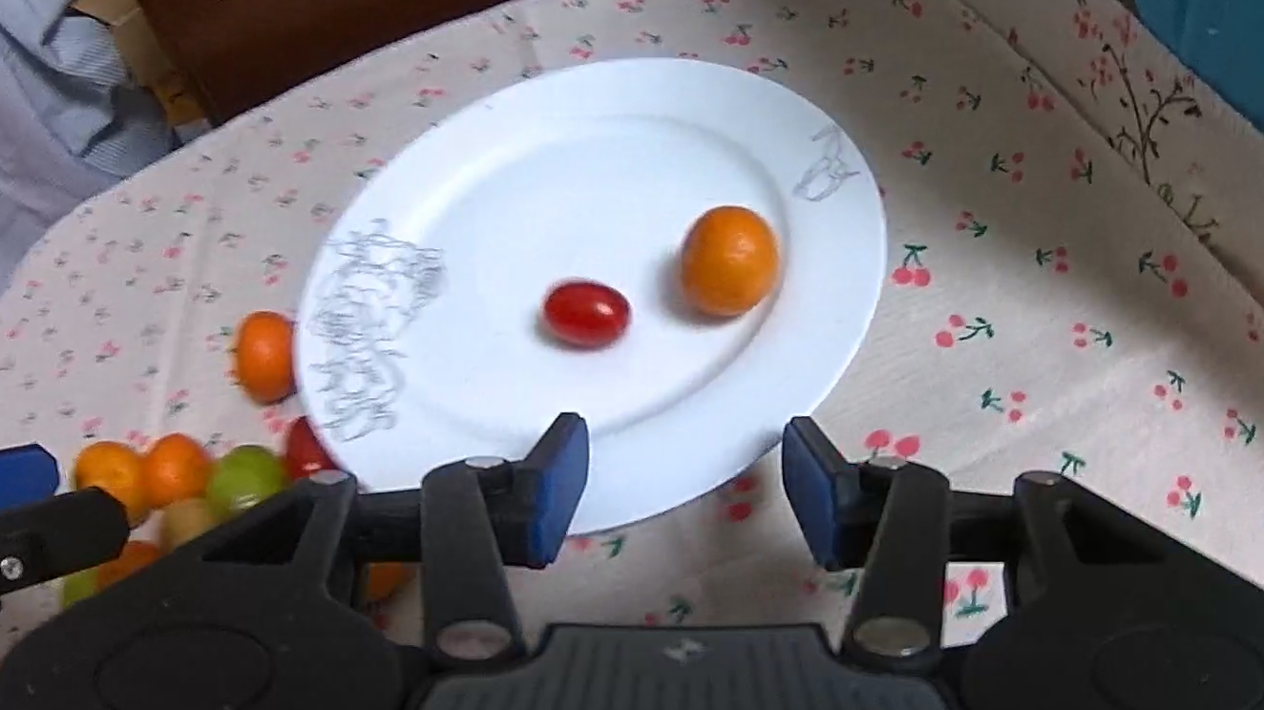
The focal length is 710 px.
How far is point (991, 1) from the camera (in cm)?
23.0
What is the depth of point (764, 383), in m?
0.187
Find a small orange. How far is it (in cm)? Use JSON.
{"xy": [729, 259], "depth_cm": 19.3}
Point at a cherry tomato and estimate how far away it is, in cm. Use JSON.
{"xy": [585, 313], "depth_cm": 20.5}
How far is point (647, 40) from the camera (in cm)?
33.0
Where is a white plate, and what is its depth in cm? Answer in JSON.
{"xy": [520, 156], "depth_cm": 28.1}
